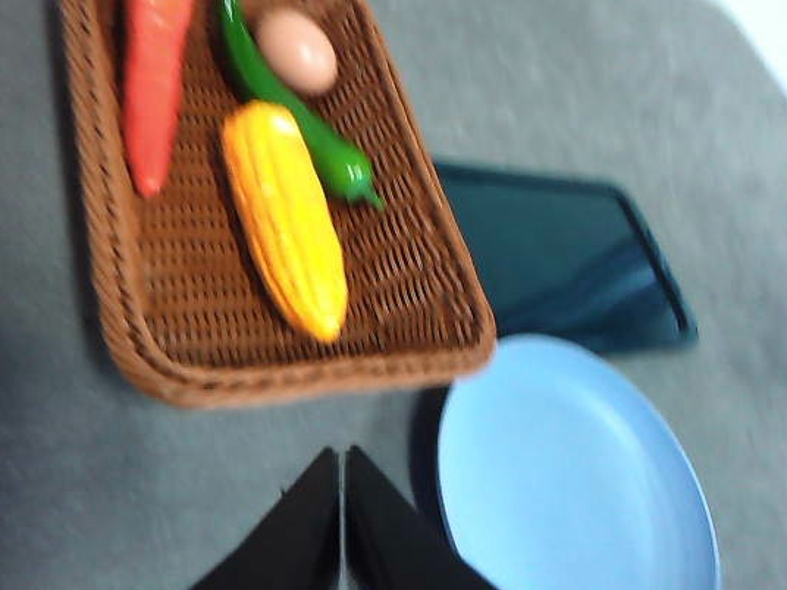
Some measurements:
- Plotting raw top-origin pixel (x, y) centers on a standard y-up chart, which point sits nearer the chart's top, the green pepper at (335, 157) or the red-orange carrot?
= the green pepper
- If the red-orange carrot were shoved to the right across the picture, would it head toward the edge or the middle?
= the middle
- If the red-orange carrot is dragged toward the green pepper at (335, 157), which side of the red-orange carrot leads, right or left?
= right
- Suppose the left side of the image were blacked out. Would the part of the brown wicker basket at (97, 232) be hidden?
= yes
